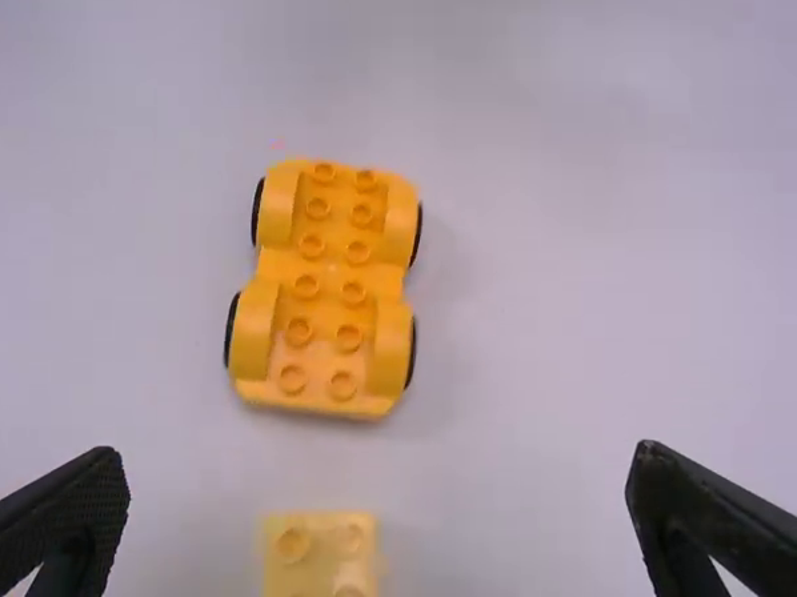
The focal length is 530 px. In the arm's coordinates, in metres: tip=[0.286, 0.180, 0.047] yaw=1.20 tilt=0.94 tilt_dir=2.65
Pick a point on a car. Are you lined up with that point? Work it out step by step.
Car: pixel (321, 329)
Going straight down, the gripper lands at: (337, 506)
Error right in the picture ≈ -0.007 m
Error up in the picture ≈ 0.054 m
Picture right, in the arm's axes = (cos(yaw), sin(yaw)) = (cos(1.20), sin(1.20)) = (0.362, 0.932)
Picture up, in the arm's axes = (-sin(yaw), cos(yaw)) = (-0.932, 0.362)
Move = error right * picture right + error up * picture up = -0.007 * (0.362, 0.932) + 0.054 * (-0.932, 0.362) = (-0.053, 0.013) m
New position = tip + move = (0.286, 0.180) + (-0.053, 0.013) = (0.233, 0.193) m
Length of the move = sqrt((-0.053)^2 + 0.013^2) = 0.055 m
Lined up (within 0.02 m)? 0.055 >= 0.02, so no
